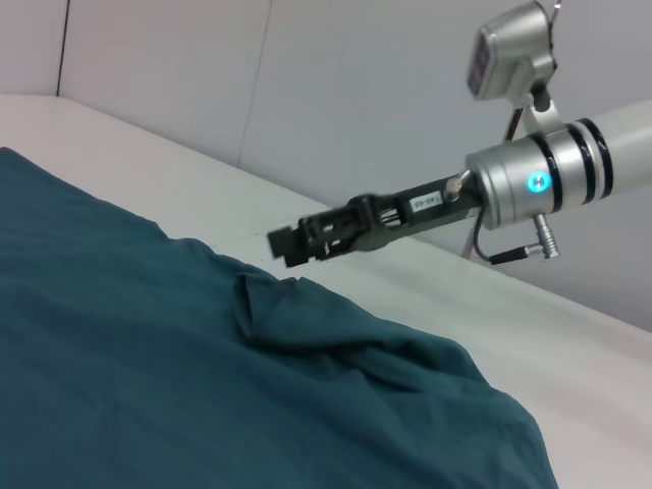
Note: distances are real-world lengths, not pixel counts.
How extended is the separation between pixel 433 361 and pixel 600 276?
0.41m

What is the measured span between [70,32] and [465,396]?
3.118 ft

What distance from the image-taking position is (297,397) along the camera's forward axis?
15.52 inches

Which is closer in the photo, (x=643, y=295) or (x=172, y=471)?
(x=172, y=471)

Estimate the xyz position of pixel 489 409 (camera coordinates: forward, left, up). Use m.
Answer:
(0.416, -0.114, -0.107)

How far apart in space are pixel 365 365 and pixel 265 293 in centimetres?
10.8

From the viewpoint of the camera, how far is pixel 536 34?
41.7 centimetres

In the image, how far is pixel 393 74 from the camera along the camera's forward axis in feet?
2.74

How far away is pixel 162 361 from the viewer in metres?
0.40

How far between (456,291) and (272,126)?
401 millimetres

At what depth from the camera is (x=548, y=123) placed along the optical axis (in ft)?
1.46

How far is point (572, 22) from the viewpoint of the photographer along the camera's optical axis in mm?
731

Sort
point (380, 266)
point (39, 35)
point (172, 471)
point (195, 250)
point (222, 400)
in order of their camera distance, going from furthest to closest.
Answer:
point (39, 35)
point (380, 266)
point (195, 250)
point (222, 400)
point (172, 471)

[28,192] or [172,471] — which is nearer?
[172,471]

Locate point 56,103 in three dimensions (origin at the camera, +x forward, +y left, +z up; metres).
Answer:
(1.037, 0.434, 0.241)

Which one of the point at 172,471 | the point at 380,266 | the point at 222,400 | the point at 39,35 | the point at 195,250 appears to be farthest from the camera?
the point at 39,35

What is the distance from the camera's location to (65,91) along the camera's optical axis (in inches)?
43.06

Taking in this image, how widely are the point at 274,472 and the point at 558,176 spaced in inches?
10.64

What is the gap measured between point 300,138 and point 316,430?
23.70 inches

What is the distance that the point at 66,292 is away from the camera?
45.1cm

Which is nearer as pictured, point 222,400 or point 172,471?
point 172,471

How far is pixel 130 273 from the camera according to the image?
0.51 m

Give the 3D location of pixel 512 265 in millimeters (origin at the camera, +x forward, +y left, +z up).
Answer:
(806, -251, -21)
